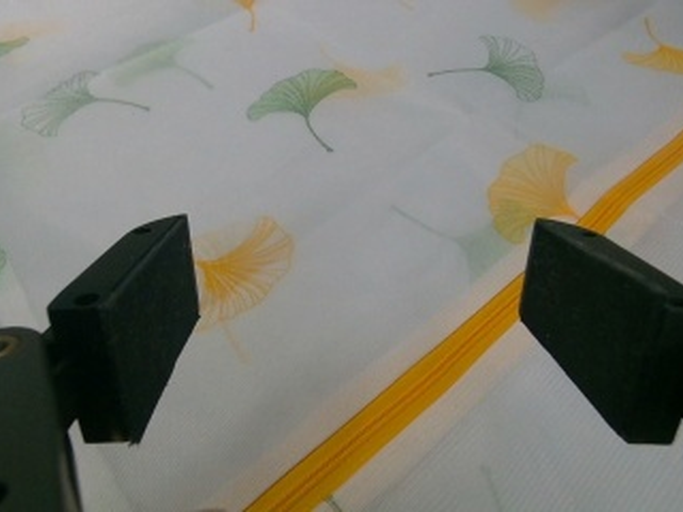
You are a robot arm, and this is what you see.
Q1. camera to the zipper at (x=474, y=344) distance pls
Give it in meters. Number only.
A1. 0.156

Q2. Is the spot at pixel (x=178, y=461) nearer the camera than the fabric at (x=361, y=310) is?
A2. Yep

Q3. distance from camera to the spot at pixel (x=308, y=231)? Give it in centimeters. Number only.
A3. 18.2

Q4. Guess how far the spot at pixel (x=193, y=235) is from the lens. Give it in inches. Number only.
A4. 7.1

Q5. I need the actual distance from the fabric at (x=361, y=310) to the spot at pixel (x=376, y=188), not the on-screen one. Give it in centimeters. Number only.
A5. 5.8

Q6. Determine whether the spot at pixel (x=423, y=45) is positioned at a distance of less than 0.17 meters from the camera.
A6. Nope

